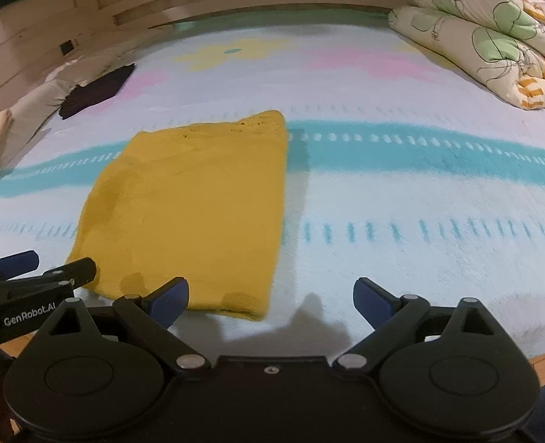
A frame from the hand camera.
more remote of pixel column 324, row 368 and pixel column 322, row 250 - pixel column 322, row 250
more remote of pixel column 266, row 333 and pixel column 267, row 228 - pixel column 267, row 228
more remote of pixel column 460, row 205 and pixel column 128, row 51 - pixel column 128, row 51
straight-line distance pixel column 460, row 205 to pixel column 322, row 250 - 15.1 cm
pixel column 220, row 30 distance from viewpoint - 84.4 cm
